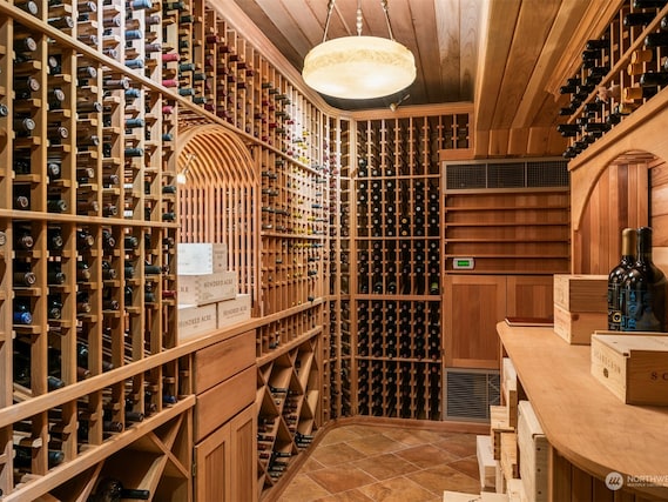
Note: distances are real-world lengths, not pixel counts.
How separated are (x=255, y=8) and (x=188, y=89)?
4.35ft

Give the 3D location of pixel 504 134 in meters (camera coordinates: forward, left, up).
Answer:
(4.67, -1.50, 1.02)

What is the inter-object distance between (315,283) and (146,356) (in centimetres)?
252

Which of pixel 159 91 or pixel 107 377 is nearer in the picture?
pixel 107 377

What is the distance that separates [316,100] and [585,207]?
111 inches

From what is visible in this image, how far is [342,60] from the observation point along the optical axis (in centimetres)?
231

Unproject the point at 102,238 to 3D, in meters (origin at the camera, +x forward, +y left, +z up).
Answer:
(1.83, 0.82, 0.05)

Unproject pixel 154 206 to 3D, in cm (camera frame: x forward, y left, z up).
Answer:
(212, 73, 18)

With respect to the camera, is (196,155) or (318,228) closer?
(196,155)

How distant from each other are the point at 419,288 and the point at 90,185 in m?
3.76

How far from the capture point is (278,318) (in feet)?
11.7

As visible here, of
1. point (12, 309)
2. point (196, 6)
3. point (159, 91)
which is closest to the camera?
point (12, 309)

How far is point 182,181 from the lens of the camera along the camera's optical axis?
10.1 feet

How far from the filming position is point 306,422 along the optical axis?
4358mm

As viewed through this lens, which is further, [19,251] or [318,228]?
[318,228]

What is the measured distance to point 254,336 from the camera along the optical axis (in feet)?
10.0

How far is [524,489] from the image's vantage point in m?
1.58

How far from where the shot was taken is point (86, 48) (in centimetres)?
168

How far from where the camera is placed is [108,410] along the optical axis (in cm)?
200

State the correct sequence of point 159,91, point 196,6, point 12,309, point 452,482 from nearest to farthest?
1. point 12,309
2. point 159,91
3. point 196,6
4. point 452,482

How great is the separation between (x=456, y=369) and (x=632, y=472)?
4130mm

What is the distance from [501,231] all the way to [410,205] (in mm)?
873

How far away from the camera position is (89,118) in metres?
1.77
